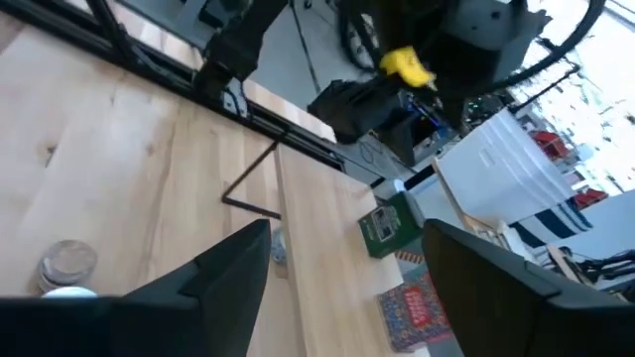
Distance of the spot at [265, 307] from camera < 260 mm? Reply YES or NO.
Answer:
NO
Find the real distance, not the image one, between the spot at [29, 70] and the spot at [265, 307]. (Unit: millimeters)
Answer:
441 mm
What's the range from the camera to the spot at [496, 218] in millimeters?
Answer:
1219 mm
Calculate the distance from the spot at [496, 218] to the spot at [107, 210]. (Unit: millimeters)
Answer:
1265 mm
